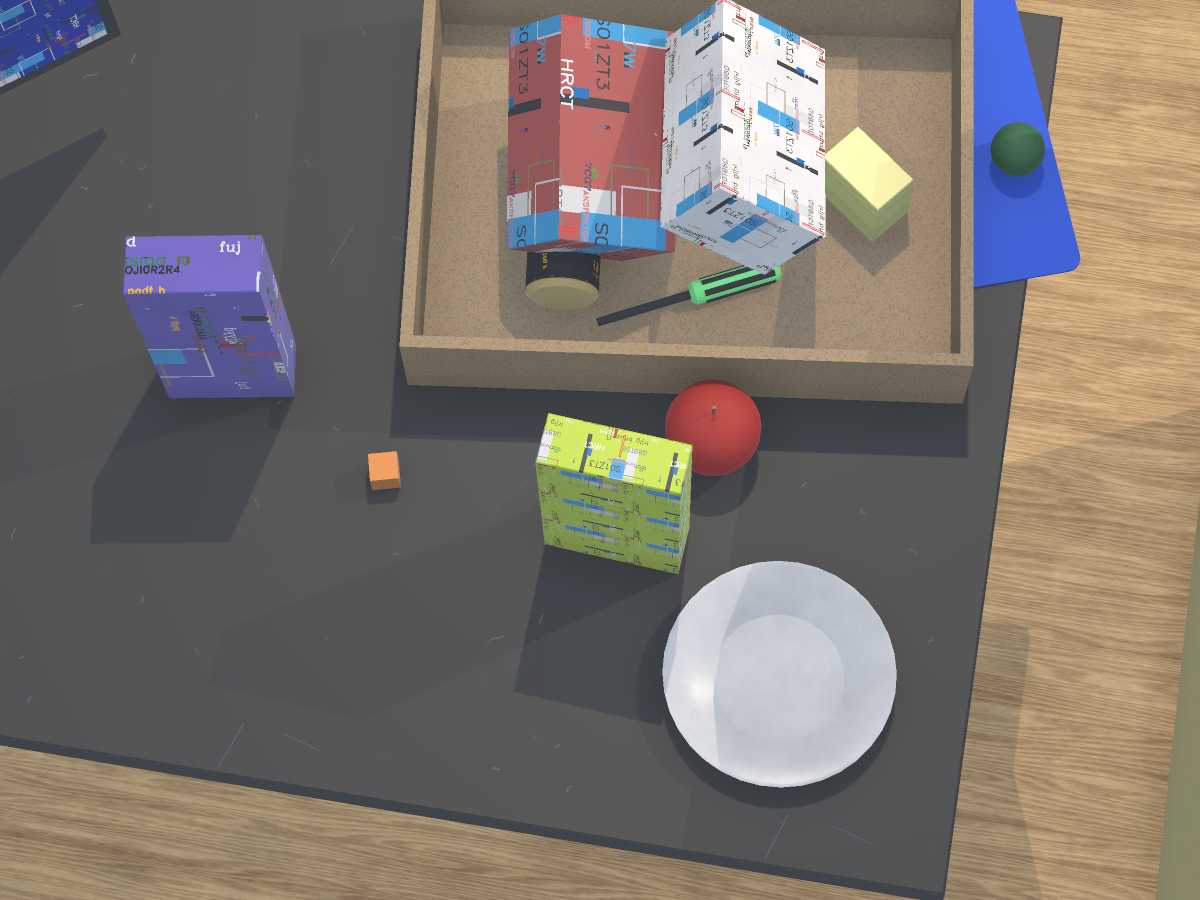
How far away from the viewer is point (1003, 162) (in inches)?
83.47

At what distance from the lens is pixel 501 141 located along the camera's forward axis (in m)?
2.160

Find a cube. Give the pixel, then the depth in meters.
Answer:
(384, 470), 2.058 meters

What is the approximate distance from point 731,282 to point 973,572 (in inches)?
10.73

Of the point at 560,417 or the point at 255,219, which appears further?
the point at 255,219

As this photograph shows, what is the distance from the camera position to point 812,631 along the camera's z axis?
2.030 m

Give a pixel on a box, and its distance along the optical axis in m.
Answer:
[586,138], 2.027 m

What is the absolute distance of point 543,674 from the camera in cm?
202.7

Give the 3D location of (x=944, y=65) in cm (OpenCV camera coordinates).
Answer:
(25.8, -28.8, 217.4)

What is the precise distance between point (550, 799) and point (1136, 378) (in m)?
1.112

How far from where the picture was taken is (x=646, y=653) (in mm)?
2031

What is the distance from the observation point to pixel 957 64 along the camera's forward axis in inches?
83.59

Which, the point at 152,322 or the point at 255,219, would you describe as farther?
the point at 255,219

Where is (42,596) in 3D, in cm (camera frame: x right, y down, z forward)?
(-39.4, 10.4, 205.2)

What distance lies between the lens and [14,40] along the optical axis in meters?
2.030

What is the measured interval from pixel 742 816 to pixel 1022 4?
4.327ft

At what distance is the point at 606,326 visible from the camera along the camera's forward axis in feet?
6.917

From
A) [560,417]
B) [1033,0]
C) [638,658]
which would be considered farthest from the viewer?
[1033,0]

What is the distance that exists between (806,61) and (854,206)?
0.116 metres
